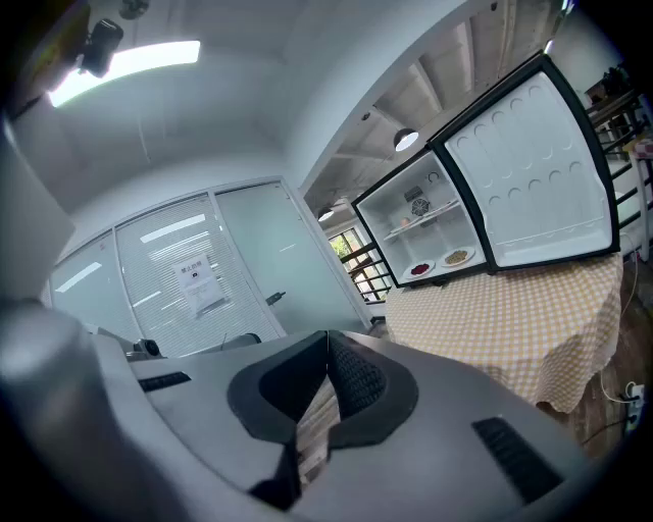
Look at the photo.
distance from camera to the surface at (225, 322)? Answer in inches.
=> 47.7 in
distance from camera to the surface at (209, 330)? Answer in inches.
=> 43.7 in
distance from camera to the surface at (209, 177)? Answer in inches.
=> 57.2 in
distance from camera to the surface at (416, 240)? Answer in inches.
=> 29.7 in
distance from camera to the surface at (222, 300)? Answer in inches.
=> 49.4 in
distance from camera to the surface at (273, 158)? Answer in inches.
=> 78.9 in
